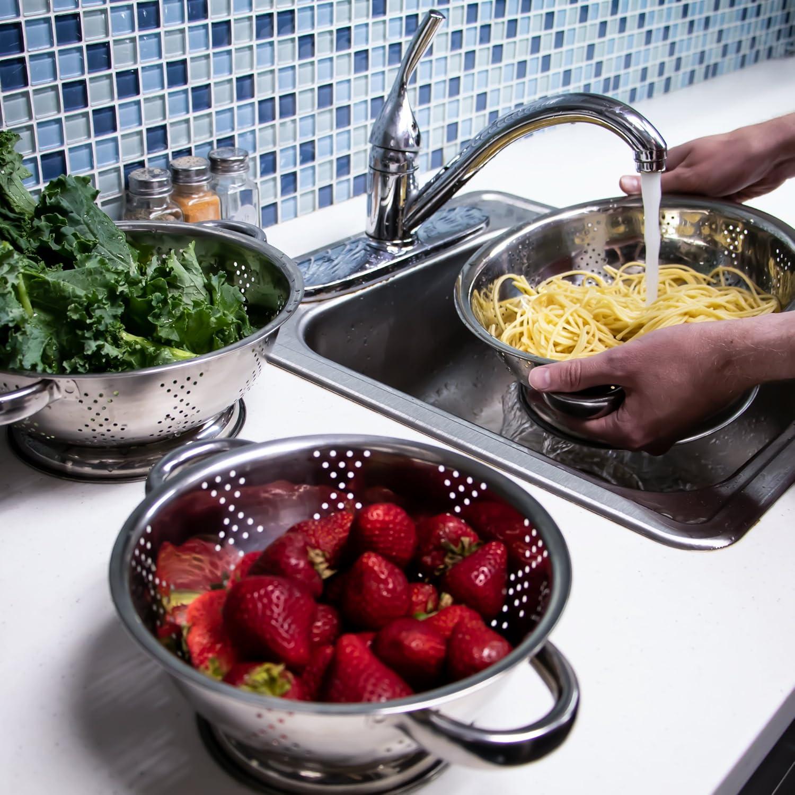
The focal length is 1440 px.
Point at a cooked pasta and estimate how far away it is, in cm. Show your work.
Location: (610, 308)
Edges: (479, 319), (773, 296)
Span in the image = sqrt((773 - 479)^2 + (319 - 296)^2) = 295 px
True span: about 22.3 cm
Depth = focal length * true span / span in the image = 1440 * 22.3 / 295 = 108.9 cm
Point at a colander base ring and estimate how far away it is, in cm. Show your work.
Location: (116, 456)
Edges: (24, 462), (241, 429)
Span in the image = sqrt((241 - 24)^2 + (462 - 429)^2) = 219 px
True span: about 13.3 cm
Depth = focal length * true span / span in the image = 1440 * 13.3 / 219 = 87.5 cm
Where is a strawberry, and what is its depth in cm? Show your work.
Location: (270, 619)
Edges: (235, 583), (308, 661)
Span in the image = sqrt((308 - 235)^2 + (661 - 583)^2) = 107 px
True span: about 5.0 cm
Depth = focal length * true span / span in the image = 1440 * 5.0 / 107 = 67.3 cm
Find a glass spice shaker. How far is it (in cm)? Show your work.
Location: (235, 184)
Edges: (222, 147), (247, 222)
Span in the image = sqrt((247 - 222)^2 + (222 - 147)^2) = 79 px
True span: about 6.0 cm
Depth = focal length * true span / span in the image = 1440 * 6.0 / 79 = 109.4 cm
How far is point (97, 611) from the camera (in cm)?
77.7
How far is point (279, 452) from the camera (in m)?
0.758
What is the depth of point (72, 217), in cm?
87.9
